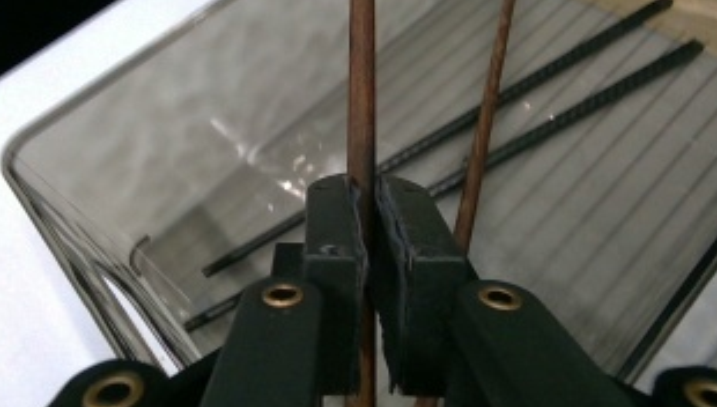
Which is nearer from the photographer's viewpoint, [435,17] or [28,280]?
[28,280]

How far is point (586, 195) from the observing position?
0.648 ft

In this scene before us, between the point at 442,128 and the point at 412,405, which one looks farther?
the point at 442,128

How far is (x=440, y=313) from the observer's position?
0.074m

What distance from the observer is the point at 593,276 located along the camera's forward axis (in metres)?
0.182

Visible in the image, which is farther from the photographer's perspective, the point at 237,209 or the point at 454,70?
the point at 454,70

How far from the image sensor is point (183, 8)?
11.26 inches

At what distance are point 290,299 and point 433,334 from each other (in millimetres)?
22

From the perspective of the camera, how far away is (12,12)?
14.00 inches

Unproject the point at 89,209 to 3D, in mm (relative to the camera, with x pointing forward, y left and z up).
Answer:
(172, 97, -2)

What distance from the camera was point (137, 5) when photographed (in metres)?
0.293

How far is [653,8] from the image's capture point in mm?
235

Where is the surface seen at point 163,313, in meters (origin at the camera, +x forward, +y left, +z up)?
(0.190, 0.075, -0.042)

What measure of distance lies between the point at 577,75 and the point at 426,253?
0.187 meters

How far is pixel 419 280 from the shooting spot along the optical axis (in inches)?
2.84

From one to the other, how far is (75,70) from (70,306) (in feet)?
0.474

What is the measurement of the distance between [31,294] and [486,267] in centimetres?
18.5

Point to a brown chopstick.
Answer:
(359, 49)
